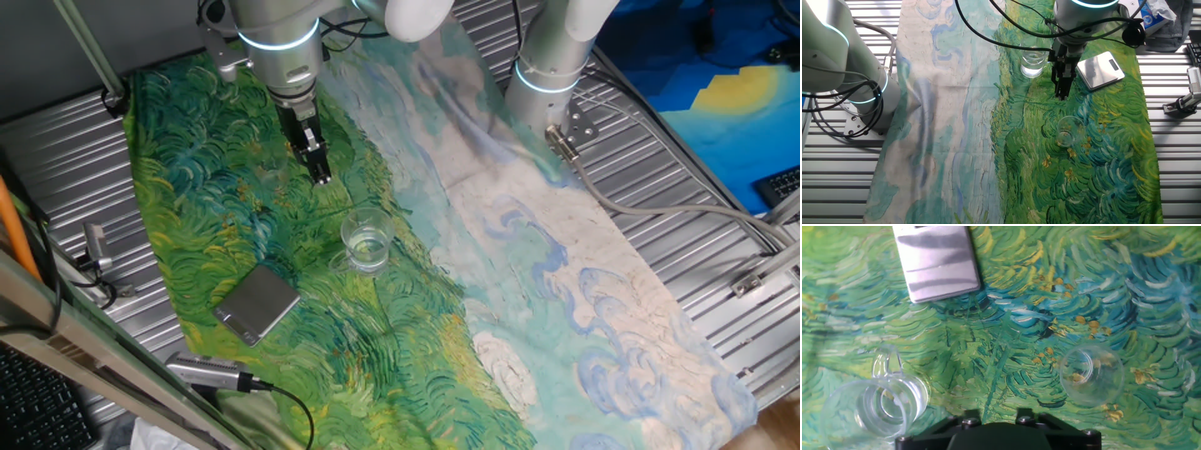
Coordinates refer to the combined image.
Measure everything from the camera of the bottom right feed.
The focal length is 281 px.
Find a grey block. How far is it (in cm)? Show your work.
Location: (936, 260)
Opposite edges: (901, 266), (973, 249)
Apparent size = sqrt((973 - 901)^2 + (266 - 249)^2) = 74 px
True size: about 10.8 cm
Distance from the camera = focal length * true size / apparent size = 281 * 10.8 / 74 = 41.0 cm
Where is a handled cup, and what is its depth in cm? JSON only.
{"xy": [918, 395], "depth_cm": 41.1}
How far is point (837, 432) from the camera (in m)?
0.423
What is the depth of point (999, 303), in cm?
42.8
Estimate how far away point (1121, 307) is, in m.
0.429
